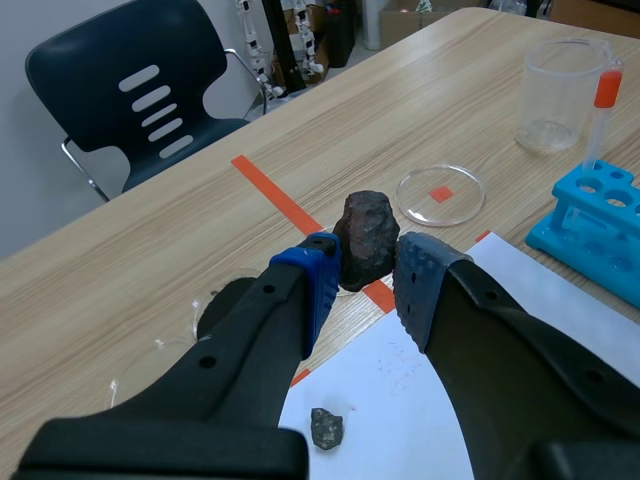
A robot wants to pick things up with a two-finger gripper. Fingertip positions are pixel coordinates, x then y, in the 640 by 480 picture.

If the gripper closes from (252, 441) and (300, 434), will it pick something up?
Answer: No

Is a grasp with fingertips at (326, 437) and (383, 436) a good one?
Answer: No

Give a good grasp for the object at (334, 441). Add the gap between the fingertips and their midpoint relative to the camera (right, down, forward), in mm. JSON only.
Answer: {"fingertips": [[301, 452], [356, 411]], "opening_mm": 47, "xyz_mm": [4, 132, 281]}

